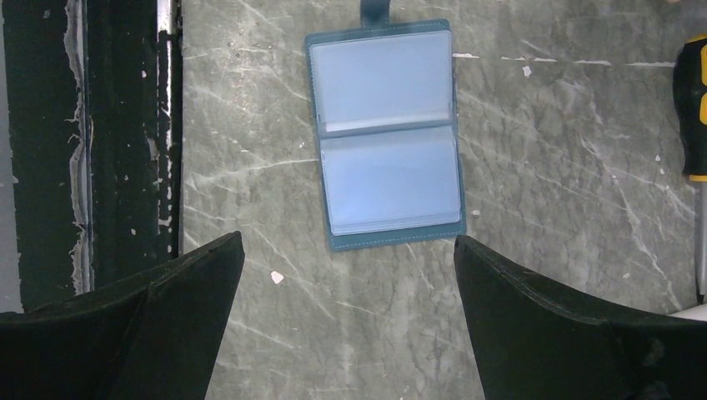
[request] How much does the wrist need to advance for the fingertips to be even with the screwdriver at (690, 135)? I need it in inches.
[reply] 4.8 inches
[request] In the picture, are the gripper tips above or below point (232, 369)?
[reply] above
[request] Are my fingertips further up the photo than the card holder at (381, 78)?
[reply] no
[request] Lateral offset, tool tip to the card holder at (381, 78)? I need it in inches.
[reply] right 0.8 inches
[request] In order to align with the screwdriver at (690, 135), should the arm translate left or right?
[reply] right
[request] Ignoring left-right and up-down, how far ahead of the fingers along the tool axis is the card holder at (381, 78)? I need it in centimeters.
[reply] 14.2 centimeters
